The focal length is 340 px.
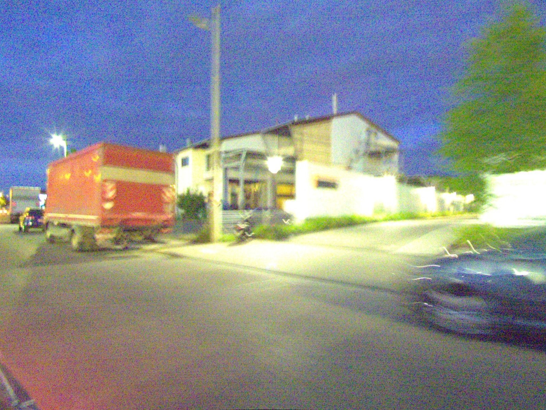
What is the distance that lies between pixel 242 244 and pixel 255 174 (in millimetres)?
25155

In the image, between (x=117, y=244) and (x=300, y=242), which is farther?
(x=300, y=242)

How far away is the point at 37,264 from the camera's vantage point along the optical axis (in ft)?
30.6

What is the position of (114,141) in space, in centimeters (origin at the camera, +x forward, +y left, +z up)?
(1078, 503, 194)

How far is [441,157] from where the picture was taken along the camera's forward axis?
14.0m

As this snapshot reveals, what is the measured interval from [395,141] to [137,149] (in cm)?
4175

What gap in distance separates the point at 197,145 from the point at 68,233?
2527 cm

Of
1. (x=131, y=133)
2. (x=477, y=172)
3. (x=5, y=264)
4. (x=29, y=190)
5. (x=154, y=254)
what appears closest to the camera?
(x=5, y=264)

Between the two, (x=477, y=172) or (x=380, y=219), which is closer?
(x=477, y=172)

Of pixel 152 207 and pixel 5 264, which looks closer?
pixel 5 264

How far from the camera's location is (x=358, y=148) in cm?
3944

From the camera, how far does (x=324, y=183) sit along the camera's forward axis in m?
20.5

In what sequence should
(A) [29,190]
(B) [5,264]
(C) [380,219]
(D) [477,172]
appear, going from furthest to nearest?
(A) [29,190]
(C) [380,219]
(D) [477,172]
(B) [5,264]

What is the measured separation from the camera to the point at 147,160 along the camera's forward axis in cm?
1153

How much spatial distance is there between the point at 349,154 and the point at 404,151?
20.1 ft

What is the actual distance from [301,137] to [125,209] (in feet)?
89.9

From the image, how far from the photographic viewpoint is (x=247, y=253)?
39.4 ft

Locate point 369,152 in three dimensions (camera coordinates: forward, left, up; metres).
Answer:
(38.65, -10.95, 5.74)

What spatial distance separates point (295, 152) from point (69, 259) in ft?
93.3

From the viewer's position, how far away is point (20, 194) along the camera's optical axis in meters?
36.1

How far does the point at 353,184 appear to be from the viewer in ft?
79.1

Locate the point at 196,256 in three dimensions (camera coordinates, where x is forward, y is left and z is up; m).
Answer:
(11.72, 2.65, -1.71)

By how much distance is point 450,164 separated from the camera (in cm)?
1340
